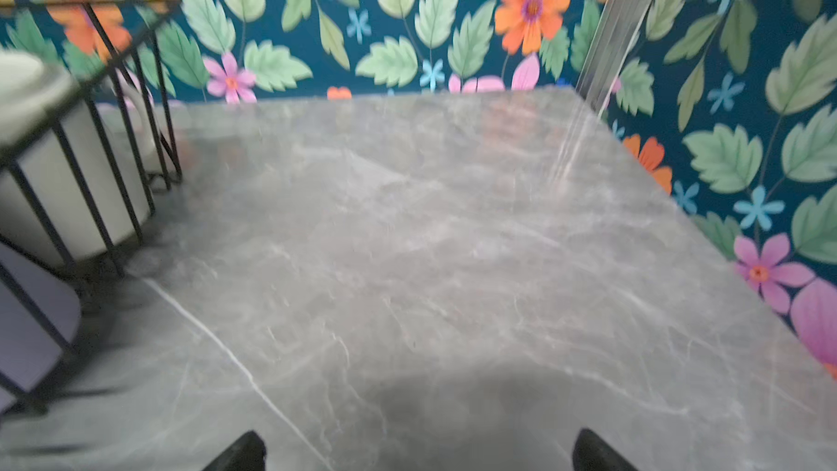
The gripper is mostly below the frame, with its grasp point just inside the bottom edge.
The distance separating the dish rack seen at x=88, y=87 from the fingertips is 0.191 m.
